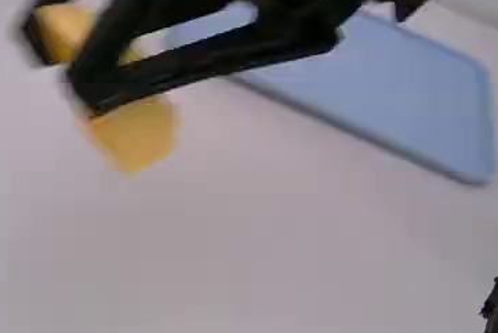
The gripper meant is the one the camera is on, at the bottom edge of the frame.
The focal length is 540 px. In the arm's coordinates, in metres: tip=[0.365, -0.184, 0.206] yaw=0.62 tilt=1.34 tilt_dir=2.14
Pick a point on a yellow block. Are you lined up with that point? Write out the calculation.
Yellow block: at (134, 133)
Spot straight below the gripper: below the picture
Gap right in the picture ≈ -0.022 m
Gap up in the picture ≈ 0.081 m
Picture right, in the arm's axes = (cos(yaw), sin(yaw)) = (cos(0.62), sin(0.62)) = (0.814, 0.581)
Picture up, in the arm's axes = (-sin(yaw), cos(yaw)) = (-0.581, 0.814)
Move = gap right × picture right + gap up × picture up = -0.022 × (0.814, 0.581) + 0.081 × (-0.581, 0.814) = (-0.065, 0.053) m
New position = tip + move = (0.365, -0.184) + (-0.065, 0.053) = (0.300, -0.131) m
Length of the move = √((-0.065)² + 0.053²) = 0.084 m
Lined up (within 0.02 m)? 0.084 ≥ 0.02, so no
